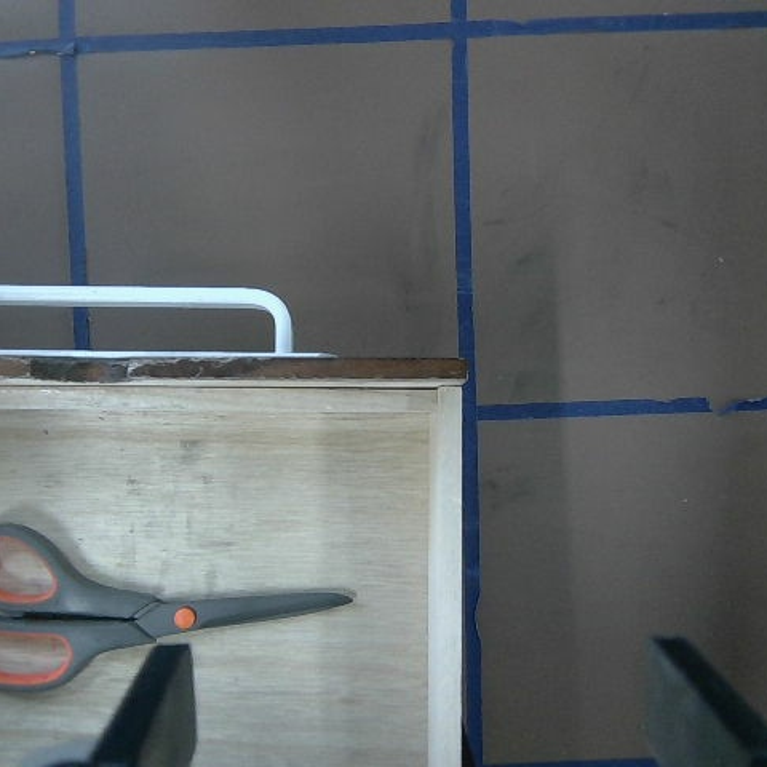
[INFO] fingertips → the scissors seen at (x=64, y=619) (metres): 0.260
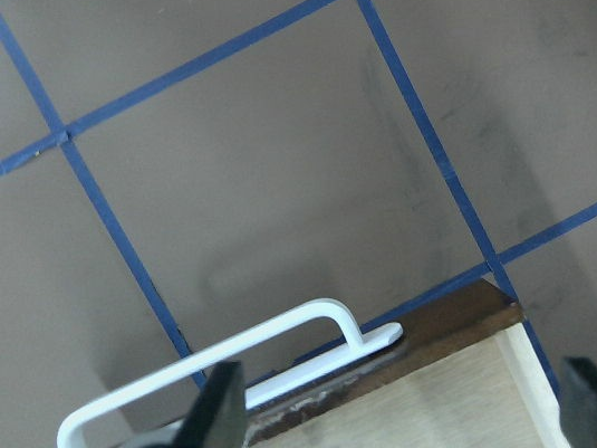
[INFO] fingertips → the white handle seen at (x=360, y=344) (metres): 0.105
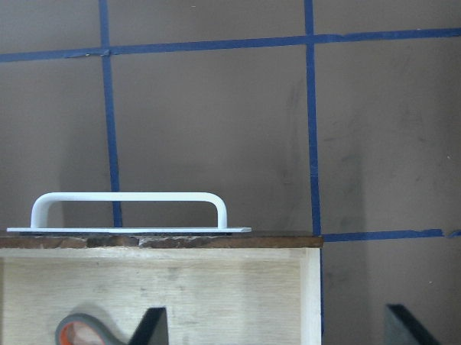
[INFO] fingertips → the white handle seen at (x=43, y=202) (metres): 0.237
